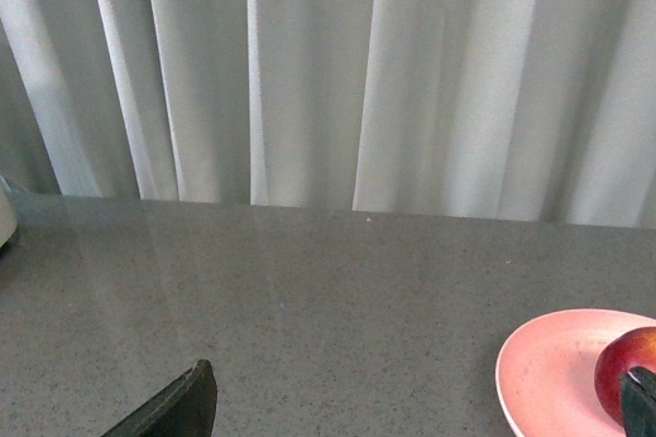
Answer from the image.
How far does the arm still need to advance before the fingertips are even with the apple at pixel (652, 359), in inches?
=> 8.2 inches.
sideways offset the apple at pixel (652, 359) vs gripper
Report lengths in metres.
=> Right 0.199 metres.
